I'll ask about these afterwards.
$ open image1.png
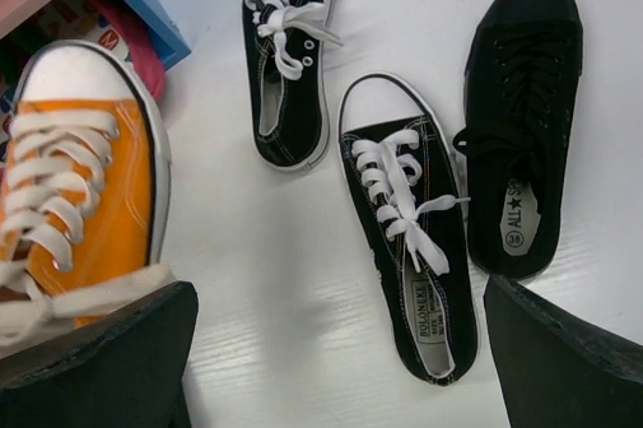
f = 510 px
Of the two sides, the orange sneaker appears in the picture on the left.
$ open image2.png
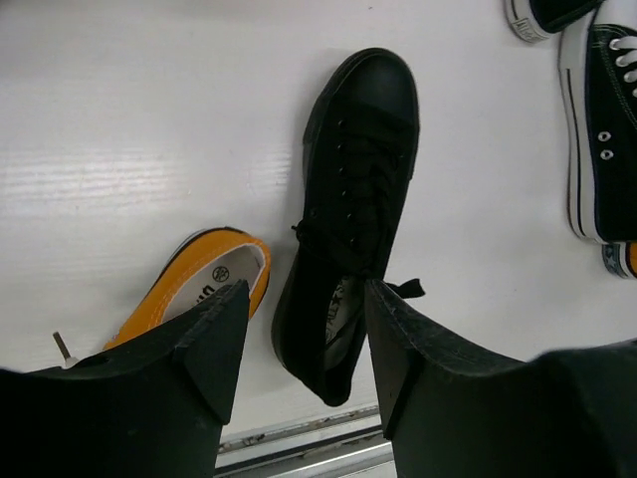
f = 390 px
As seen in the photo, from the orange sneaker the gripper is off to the right.
